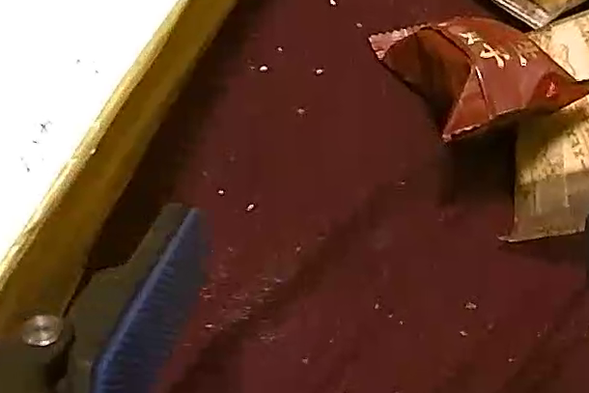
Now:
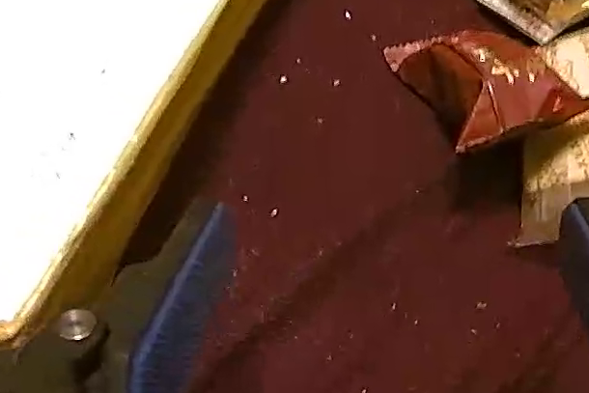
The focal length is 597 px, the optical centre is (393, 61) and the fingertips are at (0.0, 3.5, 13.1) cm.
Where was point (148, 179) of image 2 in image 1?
[114, 168]
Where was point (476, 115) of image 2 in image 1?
[464, 101]
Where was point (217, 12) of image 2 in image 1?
out of view
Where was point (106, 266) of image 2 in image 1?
[68, 259]
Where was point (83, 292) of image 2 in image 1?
[41, 286]
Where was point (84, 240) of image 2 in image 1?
[41, 231]
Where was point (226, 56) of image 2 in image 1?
[201, 42]
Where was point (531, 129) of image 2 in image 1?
[523, 116]
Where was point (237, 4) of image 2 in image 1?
out of view
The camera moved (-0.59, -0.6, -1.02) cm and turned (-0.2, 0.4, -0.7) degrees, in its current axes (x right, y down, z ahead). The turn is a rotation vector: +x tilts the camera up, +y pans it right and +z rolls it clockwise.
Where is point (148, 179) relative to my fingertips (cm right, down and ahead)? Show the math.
Same point in image 1: (114, 168)
Lens distortion: too large to triangulate
Depth by eye ≈ 15.4 cm
Right of the camera ≈ -6.8 cm
Down from the camera ≈ 3.3 cm
Offset = (right, down, depth) − fingertips = (-6.8, 3.3, 15.4) − (0.0, 3.5, 13.1) = (-6.8, -0.2, 2.3) cm
Is that point where the fingertips would close? no
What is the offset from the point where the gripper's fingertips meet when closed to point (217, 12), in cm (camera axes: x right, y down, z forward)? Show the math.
Same point in image 1: out of view, so can't triangulate
Depth by eye ≈ 17.3 cm
Right of the camera ≈ -5.3 cm
Down from the camera ≈ -1.5 cm
Offset = (right, down, depth) − fingertips = (-5.3, -1.5, 17.3) − (0.0, 3.5, 13.1) = (-5.3, -5.0, 4.2) cm
Is that point where the fingertips would close? no
